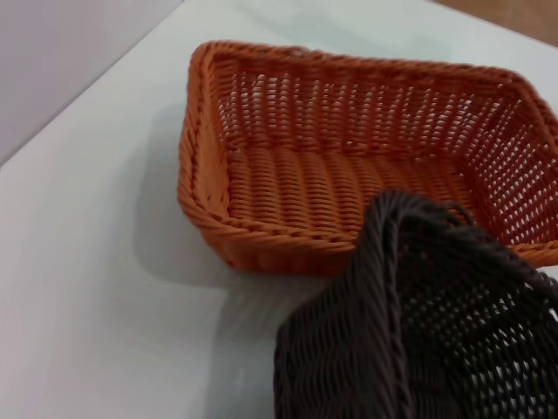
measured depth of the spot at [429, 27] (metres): 0.738
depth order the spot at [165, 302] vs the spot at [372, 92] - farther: spot at [372, 92]
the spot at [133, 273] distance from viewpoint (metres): 0.426
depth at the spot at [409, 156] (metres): 0.544
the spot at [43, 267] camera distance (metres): 0.419
